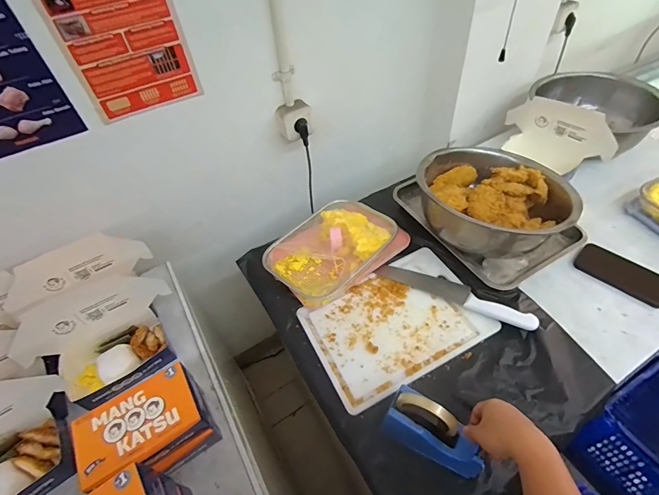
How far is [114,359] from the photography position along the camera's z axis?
2.323ft

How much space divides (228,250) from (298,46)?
0.628 metres

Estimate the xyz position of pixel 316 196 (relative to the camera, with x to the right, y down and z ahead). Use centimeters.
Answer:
(-4.3, -17.6, 124.0)

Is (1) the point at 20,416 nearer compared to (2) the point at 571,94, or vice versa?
(1) the point at 20,416

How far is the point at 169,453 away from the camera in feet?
1.851

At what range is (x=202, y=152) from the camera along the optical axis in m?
0.925

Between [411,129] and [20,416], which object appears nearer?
[20,416]

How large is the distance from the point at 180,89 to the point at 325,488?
131.1 cm

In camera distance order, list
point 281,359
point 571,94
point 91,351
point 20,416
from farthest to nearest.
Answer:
point 281,359 → point 571,94 → point 91,351 → point 20,416

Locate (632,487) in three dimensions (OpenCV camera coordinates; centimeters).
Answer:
(94.5, 74.6, 112.6)

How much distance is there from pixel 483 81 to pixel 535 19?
0.605 feet

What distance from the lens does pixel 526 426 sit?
17.17 inches

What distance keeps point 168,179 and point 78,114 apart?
0.879 ft

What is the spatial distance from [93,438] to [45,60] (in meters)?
0.615

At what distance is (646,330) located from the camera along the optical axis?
70.2 cm

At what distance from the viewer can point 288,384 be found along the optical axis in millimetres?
1528

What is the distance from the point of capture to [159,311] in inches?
32.31

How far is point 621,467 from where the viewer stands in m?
1.140

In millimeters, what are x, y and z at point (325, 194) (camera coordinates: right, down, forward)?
(-15, -185, 1260)

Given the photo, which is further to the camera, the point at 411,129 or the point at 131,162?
the point at 411,129

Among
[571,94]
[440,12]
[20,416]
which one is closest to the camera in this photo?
[20,416]

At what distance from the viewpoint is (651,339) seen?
692 mm

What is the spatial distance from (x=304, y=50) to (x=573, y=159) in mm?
745
